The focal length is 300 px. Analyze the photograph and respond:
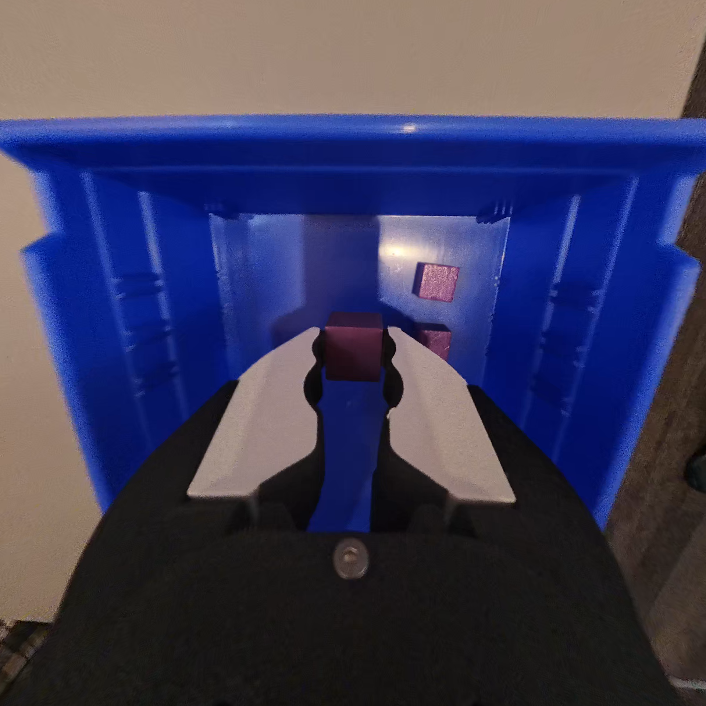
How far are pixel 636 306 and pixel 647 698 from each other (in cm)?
10.6

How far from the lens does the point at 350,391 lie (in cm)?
21.8

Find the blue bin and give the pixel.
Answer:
(645, 343)

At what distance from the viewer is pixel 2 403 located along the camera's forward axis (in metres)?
0.241

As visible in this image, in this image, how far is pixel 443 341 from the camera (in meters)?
0.181

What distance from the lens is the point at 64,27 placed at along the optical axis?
6.31 inches

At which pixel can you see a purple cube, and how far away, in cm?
(353, 349), 12.3 cm

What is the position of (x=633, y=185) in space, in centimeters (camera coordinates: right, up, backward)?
(9.8, 5.8, -10.3)

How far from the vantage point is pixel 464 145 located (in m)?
0.087

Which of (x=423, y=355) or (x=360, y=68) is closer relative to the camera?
(x=423, y=355)

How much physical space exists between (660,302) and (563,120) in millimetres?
64

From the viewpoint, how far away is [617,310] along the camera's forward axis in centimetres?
10.9

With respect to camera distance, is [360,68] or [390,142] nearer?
[390,142]

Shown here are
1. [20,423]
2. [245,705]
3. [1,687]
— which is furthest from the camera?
[1,687]

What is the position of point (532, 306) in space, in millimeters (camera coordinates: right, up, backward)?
(95, 24, -156)

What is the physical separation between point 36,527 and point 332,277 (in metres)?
0.376

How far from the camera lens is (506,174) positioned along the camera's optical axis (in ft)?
0.354

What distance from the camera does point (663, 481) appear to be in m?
1.086

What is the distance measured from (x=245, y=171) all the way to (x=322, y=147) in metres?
0.037
